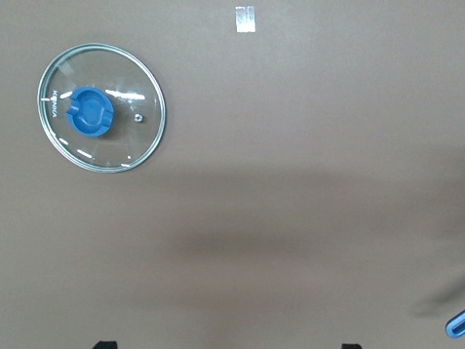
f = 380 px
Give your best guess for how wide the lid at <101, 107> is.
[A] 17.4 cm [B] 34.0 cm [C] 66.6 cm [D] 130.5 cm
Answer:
A
